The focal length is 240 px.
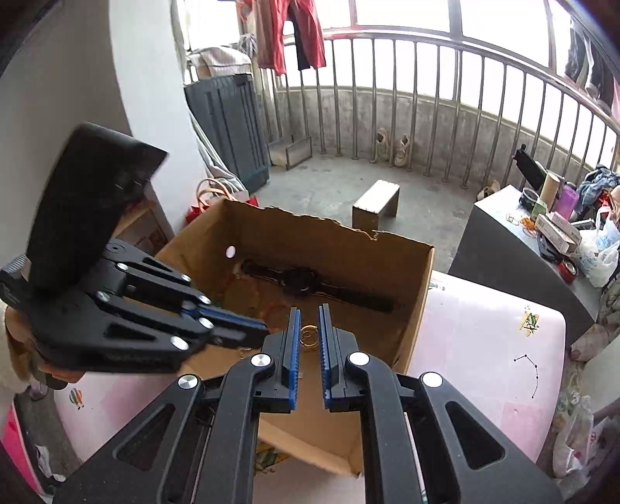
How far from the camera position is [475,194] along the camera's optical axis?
136.0 cm

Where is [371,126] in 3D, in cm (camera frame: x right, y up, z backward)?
(48.2, 98.2, -156.5)

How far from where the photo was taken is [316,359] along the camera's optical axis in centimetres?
26.8

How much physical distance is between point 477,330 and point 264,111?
7.280ft

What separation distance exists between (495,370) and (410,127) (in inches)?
65.91

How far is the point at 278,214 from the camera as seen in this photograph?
0.301 metres

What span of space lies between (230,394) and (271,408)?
1.7cm

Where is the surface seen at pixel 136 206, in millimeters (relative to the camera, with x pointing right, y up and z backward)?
(-815, 236, -901)

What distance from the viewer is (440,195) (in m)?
1.358

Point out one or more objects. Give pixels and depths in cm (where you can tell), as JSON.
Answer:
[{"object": "open cardboard box", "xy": [419, 295]}, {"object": "black watch", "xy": [306, 281], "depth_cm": 33.5}, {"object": "wooden stool", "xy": [376, 206], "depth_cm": 97.7}, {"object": "pink table", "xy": [488, 341], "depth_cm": 24.1}, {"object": "balcony railing", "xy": [426, 97], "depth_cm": 117.9}, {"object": "grey cabinet", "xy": [229, 128], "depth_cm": 112.7}]

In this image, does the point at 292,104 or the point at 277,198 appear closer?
the point at 277,198

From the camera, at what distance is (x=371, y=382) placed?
0.073m

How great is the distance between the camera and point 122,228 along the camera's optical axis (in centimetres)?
78.9

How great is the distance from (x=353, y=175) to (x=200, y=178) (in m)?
1.031

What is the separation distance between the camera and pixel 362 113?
5.002 ft

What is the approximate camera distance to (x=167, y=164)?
2.787ft

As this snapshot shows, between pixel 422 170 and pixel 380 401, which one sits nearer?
pixel 380 401

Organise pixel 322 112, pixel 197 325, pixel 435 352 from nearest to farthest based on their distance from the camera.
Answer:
pixel 197 325
pixel 435 352
pixel 322 112
